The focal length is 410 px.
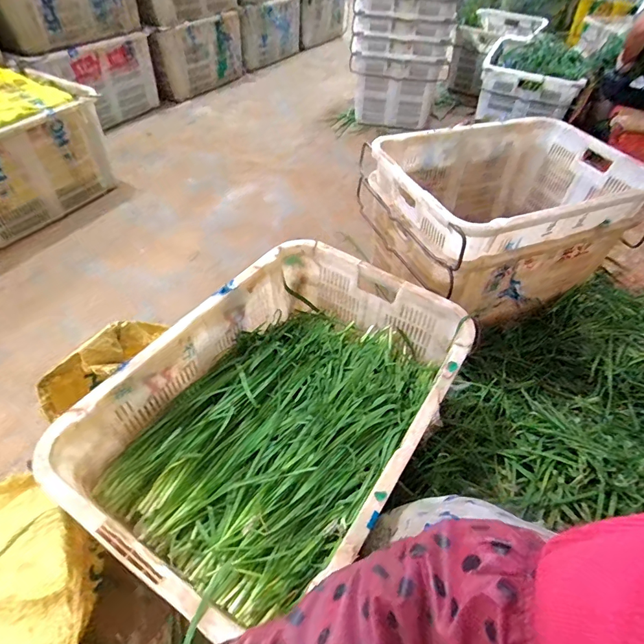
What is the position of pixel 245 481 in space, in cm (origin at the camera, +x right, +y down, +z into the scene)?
(-12.8, 27.0, 69.3)

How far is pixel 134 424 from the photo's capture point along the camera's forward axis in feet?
2.46

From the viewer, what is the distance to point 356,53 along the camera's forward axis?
175.1 centimetres

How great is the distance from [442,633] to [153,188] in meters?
1.59

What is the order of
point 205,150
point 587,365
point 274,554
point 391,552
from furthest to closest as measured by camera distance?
point 205,150, point 587,365, point 274,554, point 391,552

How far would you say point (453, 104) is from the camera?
2.11 metres

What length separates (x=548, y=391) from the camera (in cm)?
99.0

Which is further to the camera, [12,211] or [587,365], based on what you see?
[12,211]

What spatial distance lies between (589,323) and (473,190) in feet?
1.73

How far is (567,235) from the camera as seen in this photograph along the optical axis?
3.237ft

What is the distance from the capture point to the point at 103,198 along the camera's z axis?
1500 millimetres

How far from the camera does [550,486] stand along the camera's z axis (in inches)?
29.30

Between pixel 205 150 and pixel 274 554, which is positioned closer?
pixel 274 554

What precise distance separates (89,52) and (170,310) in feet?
3.88

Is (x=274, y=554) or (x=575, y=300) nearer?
(x=274, y=554)

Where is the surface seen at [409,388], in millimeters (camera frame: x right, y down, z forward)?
(191, 145, 874)

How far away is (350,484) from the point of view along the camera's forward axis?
701mm

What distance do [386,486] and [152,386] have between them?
44.8cm

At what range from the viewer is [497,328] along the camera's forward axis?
108.4cm

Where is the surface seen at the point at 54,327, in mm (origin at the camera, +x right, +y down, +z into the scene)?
(-745, 18, 1188)

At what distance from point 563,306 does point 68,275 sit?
1.44 m

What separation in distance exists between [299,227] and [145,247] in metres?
0.51

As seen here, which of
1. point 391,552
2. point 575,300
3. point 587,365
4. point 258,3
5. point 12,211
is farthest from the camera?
point 258,3
